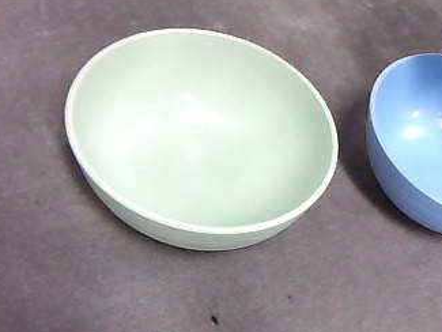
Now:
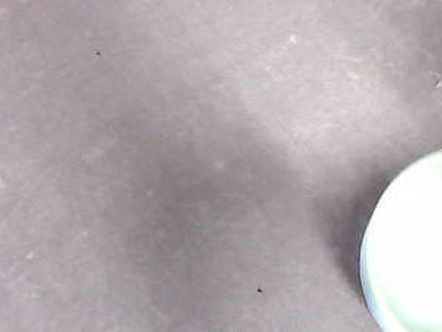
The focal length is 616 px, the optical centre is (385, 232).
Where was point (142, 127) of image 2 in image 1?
out of view
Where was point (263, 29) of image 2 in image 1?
out of view
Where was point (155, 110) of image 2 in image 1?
out of view
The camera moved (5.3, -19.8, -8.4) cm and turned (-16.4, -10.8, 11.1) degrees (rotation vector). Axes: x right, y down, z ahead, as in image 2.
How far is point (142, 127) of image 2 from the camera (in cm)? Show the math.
Match in image 1: out of view, so can't triangulate
Depth ≈ 49.3 cm
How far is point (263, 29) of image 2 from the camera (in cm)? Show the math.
Match in image 1: out of view, so can't triangulate
Depth ≈ 53.2 cm
